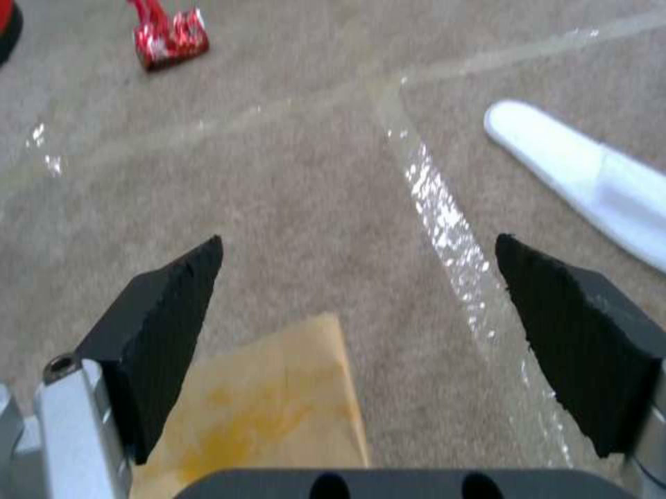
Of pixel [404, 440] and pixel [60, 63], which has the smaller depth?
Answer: pixel [404, 440]
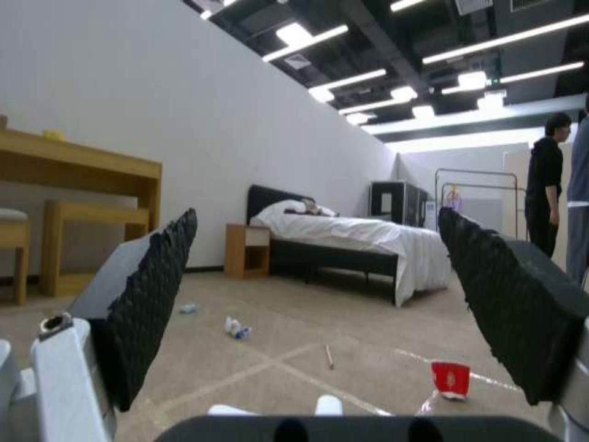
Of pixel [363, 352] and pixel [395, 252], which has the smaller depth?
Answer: pixel [363, 352]
